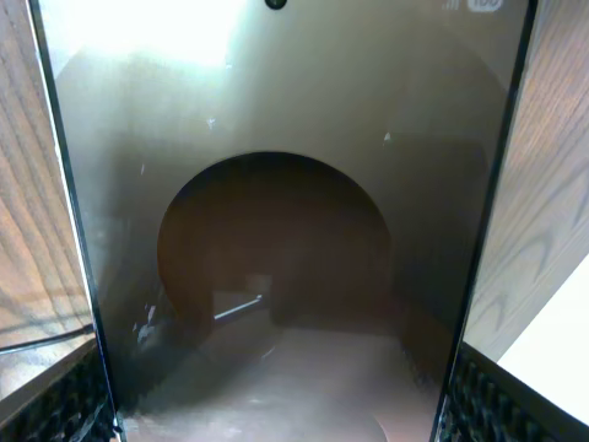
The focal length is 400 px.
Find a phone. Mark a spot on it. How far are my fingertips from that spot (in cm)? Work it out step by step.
Where the fingertips would meet: at (283, 362), depth ≈ 9.5 cm
Phone: at (280, 128), depth ≈ 6.9 cm
Forward = object depth - fingertip depth = 6.9 - 9.5 = -2.6 cm
Right of the fingertips ≈ 0.0 cm
Down from the fingertips ≈ -5.0 cm
Distance = √(forward² + right² + down²) = √((-2.6)² + 0.0² + (-5.0)²) = 5.6 cm
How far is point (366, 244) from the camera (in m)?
0.076
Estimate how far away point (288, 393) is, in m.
0.089
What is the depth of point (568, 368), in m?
0.530
